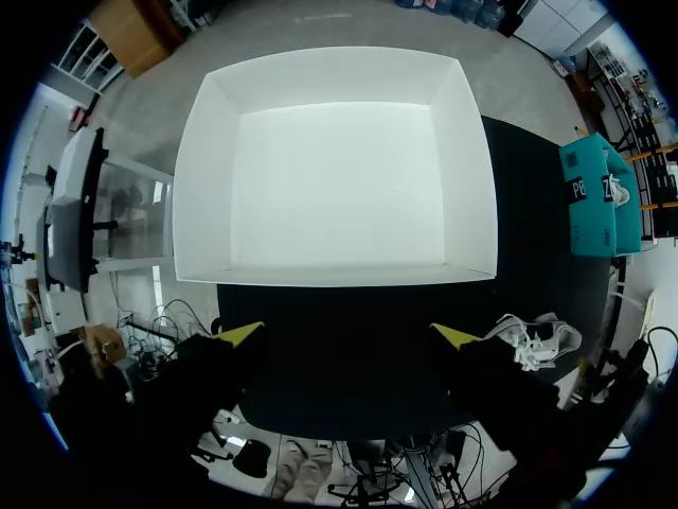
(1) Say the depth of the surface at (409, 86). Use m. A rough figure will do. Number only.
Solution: 0.29
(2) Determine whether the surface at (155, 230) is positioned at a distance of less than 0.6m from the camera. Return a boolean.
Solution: false
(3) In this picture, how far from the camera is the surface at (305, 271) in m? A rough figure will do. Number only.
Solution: 0.32
